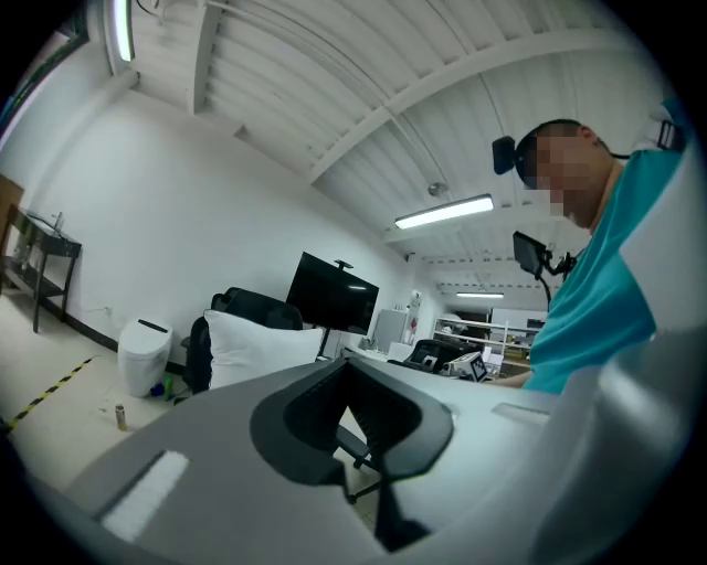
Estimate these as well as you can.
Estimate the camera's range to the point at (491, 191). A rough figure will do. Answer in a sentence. The camera is 1.5 m from the point at (491, 191).
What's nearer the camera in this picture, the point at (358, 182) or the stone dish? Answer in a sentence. The camera can't see the stone dish from here.
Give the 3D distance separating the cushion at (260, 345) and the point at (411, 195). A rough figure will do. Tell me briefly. Just about 2.4 m.
